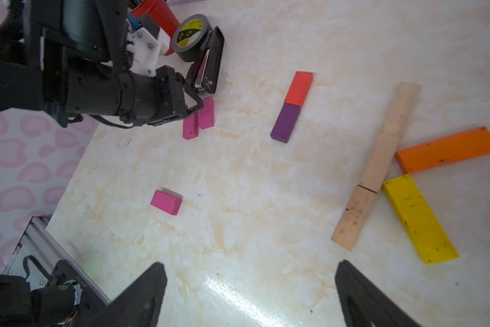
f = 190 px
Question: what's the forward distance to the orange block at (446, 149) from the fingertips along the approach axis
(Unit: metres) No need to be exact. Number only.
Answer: 0.15

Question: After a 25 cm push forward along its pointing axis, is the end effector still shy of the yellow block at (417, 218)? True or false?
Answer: false

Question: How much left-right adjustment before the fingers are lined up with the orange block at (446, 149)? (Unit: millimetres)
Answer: 236 right

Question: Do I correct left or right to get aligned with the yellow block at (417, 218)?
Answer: right

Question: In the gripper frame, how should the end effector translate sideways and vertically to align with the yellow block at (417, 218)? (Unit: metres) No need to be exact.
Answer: 0.19 right and 0.06 down

